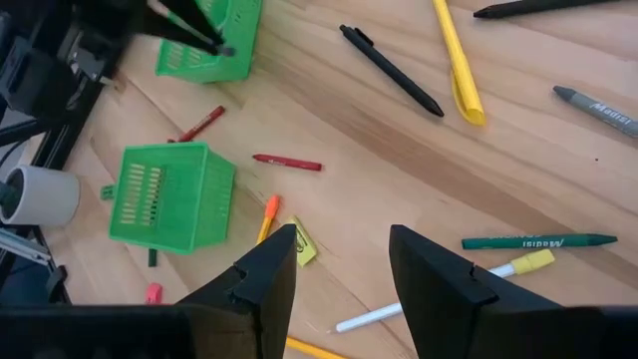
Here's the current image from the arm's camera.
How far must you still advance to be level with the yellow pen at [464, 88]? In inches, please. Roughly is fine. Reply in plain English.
The axial distance from the jaws to the yellow pen at [464, 88] is 7in.
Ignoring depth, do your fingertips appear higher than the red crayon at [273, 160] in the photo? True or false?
False.
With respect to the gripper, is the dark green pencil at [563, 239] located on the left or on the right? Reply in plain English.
Relative to the end effector, the dark green pencil at [563, 239] falls on the right.
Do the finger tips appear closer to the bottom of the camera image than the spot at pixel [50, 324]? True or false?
False.
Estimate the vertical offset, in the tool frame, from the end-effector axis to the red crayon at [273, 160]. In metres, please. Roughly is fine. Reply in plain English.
The up/down offset of the red crayon at [273, 160] from the tool axis, in the gripper's frame, is 0.04m down.
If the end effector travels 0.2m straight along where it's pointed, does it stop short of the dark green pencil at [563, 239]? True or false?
False.
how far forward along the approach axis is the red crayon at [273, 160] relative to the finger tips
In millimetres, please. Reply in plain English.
The remaining forward travel before the fingers are even with the red crayon at [273, 160] is 236mm.
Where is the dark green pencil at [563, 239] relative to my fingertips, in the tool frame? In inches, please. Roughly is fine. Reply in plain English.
The hand-frame displacement from the fingertips to the dark green pencil at [563, 239] is 6in to the right, 2in down and 4in forward.
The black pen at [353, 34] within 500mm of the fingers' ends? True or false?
True.
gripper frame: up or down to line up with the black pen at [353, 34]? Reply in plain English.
To aim directly at the black pen at [353, 34], the end effector must shift, in its own frame, up.
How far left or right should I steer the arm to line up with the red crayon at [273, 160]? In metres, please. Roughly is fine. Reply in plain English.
Seen from the wrist camera, the red crayon at [273, 160] is offset from the fingertips by 0.06m to the left.
